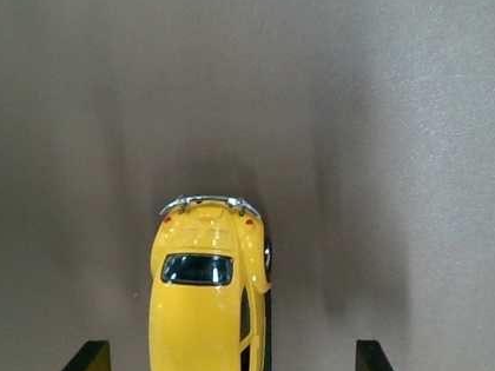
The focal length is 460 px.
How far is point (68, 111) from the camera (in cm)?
19.3
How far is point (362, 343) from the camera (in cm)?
14.7
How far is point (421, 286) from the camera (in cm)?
18.2
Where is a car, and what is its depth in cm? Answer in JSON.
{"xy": [209, 316], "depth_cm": 16.0}
